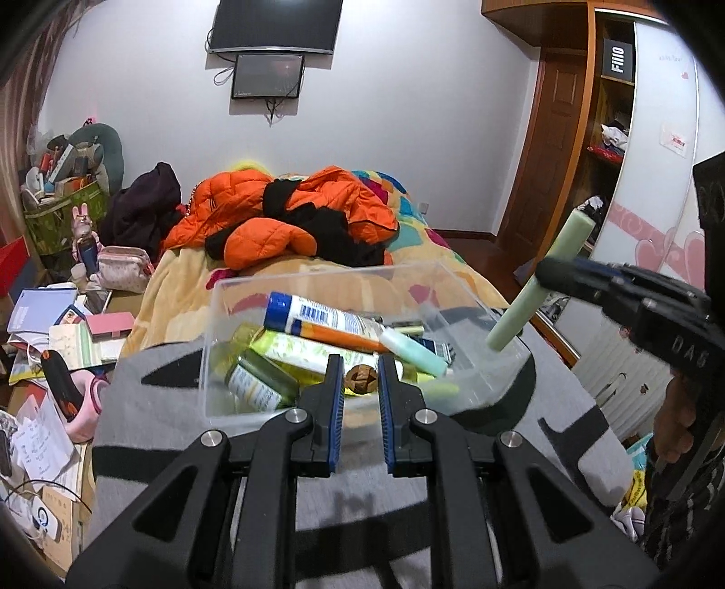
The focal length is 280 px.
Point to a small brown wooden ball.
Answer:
(361, 379)

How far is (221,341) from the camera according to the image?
0.703 feet

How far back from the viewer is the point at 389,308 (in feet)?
1.084

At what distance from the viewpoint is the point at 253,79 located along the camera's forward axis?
112.2 cm

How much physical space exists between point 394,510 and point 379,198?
90.9 centimetres

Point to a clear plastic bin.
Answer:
(213, 363)

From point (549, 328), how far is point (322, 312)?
1513 millimetres

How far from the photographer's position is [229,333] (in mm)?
244

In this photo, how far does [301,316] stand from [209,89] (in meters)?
1.690

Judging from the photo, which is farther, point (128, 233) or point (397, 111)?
point (397, 111)

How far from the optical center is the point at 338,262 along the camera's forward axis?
0.673 meters

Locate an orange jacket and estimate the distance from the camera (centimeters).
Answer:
(290, 213), 62.5 centimeters

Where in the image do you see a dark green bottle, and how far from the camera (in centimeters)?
(258,381), 19.1 centimeters

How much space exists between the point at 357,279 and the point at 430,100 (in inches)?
74.66

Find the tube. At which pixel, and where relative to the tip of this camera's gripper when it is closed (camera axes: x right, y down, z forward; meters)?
(539, 290), offset (0.097, -0.036, 0.000)

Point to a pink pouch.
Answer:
(123, 267)

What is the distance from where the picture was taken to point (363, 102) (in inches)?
58.02

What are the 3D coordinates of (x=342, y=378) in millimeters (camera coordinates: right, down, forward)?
(-8, 35, 109)

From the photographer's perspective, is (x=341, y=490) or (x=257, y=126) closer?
(x=341, y=490)

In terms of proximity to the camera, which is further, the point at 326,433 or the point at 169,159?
the point at 169,159

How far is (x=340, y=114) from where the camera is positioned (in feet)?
4.871

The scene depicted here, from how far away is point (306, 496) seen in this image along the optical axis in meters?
0.163

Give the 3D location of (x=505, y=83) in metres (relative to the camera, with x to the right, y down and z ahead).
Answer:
(1.163, -1.708, 1.563)
